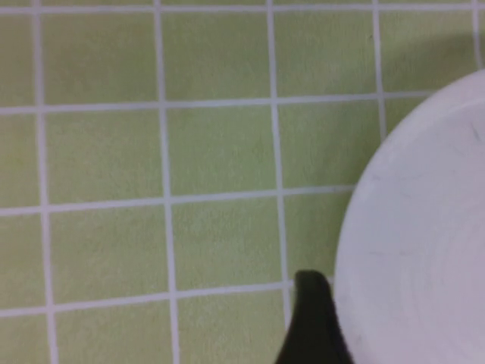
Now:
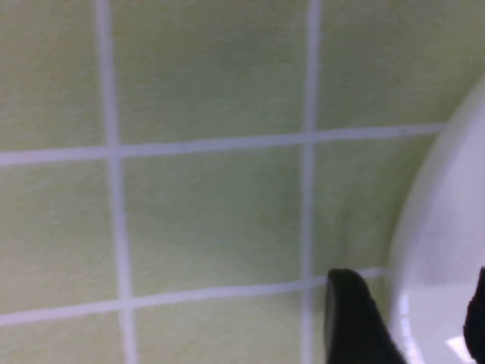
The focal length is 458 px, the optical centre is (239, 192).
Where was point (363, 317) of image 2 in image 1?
on the gripper
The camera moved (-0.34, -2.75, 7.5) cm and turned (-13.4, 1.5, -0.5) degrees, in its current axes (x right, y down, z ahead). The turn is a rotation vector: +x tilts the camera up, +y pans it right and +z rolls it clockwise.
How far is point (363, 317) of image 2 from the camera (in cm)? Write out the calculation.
In image 1: it moves with the camera, so can't triangulate
Depth by eye ≈ 8.7 cm
